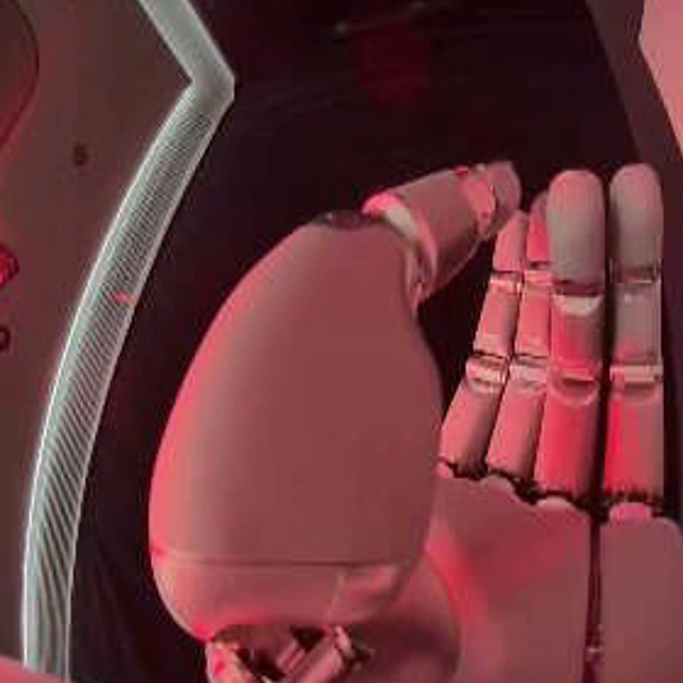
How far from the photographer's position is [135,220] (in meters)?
1.159

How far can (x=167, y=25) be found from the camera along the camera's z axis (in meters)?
1.120

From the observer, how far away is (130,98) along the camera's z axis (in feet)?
3.657

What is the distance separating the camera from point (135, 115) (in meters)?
1.148

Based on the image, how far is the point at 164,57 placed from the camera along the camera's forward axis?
118.8 cm
